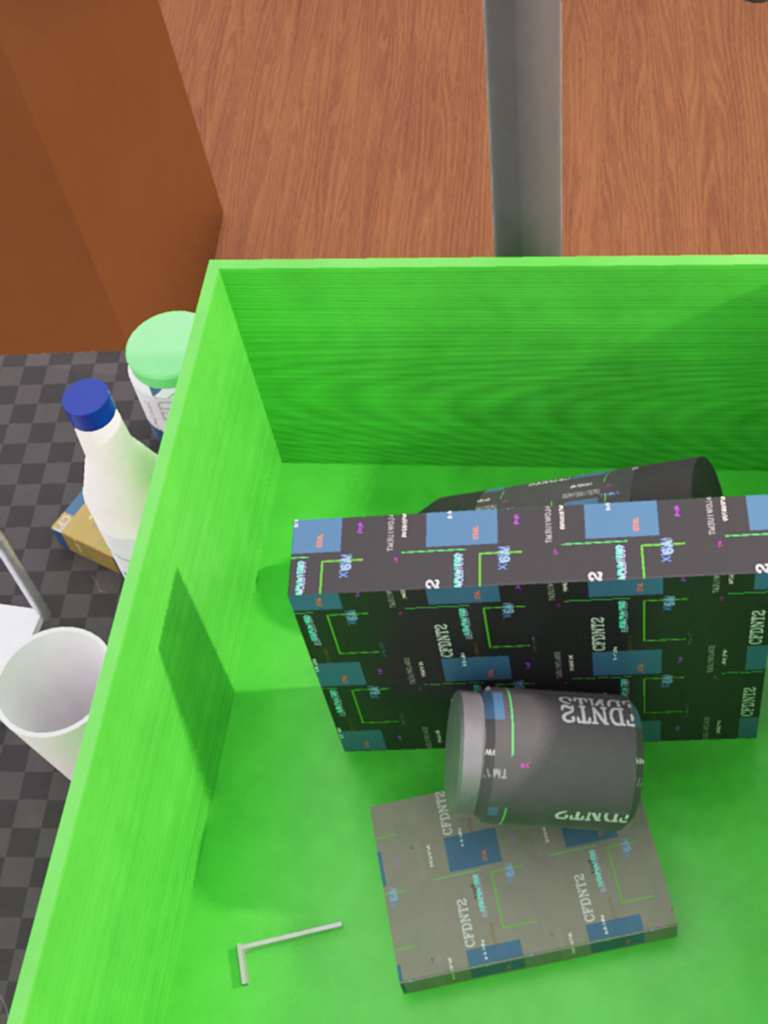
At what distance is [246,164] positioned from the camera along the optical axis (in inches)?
107.56

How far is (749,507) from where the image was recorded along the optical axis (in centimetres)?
84.9

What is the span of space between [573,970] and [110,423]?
445mm

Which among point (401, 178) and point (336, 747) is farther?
point (401, 178)

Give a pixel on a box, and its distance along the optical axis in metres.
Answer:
[537, 613], 0.867 metres

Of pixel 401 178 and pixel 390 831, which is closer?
pixel 390 831

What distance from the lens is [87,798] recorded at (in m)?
0.80

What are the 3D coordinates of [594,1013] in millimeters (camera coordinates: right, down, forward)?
(127, 302, 898)

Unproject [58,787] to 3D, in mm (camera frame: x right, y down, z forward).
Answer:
(-227, 192, 1042)

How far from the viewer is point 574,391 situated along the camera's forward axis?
3.479 ft

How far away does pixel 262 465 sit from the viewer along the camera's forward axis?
1.12 m

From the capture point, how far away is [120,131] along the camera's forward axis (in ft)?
6.93

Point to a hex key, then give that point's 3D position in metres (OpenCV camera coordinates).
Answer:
[276, 941], at (-0.068, 0.273, 0.948)

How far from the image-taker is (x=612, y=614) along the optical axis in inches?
34.06

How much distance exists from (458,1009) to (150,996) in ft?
0.61

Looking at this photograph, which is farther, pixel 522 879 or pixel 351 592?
pixel 522 879

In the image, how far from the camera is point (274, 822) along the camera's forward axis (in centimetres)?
100.0

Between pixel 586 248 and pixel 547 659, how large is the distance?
1681 millimetres

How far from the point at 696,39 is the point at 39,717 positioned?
7.091ft
